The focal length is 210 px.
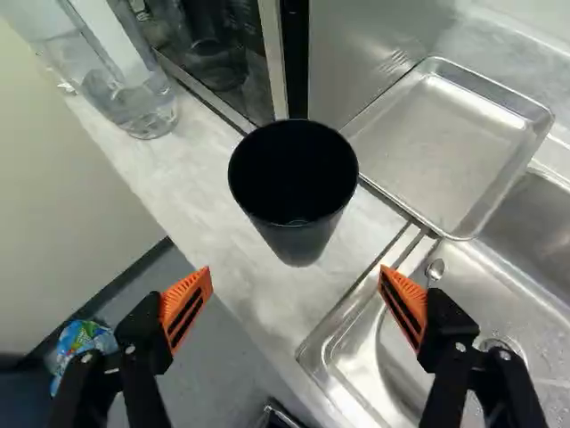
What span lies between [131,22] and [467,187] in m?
0.50

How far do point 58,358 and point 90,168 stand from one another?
0.83 m

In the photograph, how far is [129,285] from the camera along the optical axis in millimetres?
1215

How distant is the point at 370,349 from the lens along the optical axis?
242 mm

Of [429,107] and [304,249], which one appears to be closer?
[304,249]

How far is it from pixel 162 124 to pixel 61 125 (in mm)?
542

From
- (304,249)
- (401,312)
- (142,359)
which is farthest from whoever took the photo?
(304,249)

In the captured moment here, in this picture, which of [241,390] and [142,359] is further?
[241,390]

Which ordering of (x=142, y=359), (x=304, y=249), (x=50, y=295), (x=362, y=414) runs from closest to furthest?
(x=142, y=359) < (x=304, y=249) < (x=362, y=414) < (x=50, y=295)

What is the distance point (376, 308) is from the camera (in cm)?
25.8

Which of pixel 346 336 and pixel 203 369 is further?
pixel 203 369

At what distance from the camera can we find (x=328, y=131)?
155 millimetres

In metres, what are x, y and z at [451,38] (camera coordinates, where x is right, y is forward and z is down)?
(0.292, 0.380, -0.341)

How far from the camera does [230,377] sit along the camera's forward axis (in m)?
1.01

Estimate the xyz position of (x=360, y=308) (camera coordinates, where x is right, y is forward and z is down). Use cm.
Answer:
(8.2, 25.9, 10.5)

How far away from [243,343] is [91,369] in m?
1.12

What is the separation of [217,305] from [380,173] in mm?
1108

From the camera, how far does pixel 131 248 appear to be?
1096mm

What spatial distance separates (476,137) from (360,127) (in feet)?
0.62

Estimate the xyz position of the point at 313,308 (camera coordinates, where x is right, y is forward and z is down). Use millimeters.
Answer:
(25, 263, 106)

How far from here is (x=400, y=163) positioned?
0.33m

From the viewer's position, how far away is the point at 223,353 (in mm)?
1054

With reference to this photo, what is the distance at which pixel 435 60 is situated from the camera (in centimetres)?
39.7
